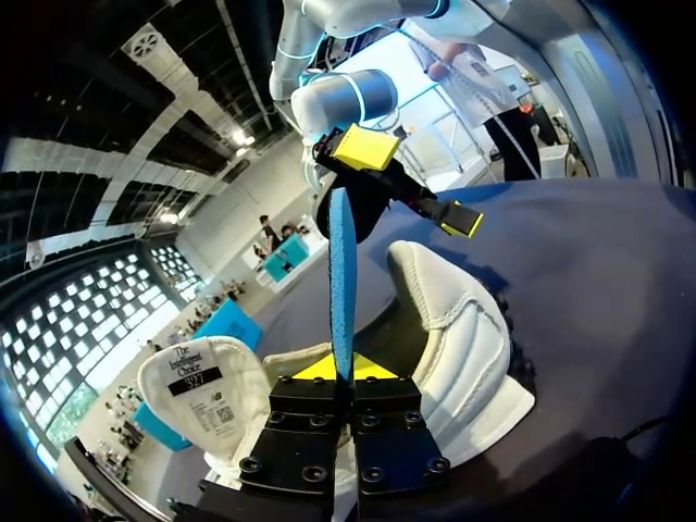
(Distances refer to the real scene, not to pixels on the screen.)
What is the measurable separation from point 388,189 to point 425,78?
1.98 m

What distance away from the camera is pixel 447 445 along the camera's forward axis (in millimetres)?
84

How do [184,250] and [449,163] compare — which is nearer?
[449,163]

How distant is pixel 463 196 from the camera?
1.347 feet

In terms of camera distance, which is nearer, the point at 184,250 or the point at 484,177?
the point at 484,177

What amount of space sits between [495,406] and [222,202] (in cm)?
748.2

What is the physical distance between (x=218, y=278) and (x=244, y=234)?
1.66 meters

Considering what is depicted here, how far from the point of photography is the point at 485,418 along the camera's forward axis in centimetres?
8.6

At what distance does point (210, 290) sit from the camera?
255.22 inches

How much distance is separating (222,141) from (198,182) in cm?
142.6

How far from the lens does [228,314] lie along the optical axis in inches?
21.49

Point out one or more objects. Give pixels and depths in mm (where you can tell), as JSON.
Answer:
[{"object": "shoe", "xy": [463, 336], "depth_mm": 85}, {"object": "insole", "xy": [342, 261]}]

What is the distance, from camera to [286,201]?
6.22 m

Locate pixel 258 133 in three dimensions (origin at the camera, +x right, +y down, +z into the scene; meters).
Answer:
(-2.717, -4.114, 5.887)

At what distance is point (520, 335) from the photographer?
131 millimetres

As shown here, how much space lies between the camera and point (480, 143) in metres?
2.57

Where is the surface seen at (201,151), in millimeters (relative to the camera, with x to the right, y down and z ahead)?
(-4043, -3209, 4926)

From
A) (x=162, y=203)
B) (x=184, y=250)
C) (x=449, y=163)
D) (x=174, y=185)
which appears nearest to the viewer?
(x=449, y=163)
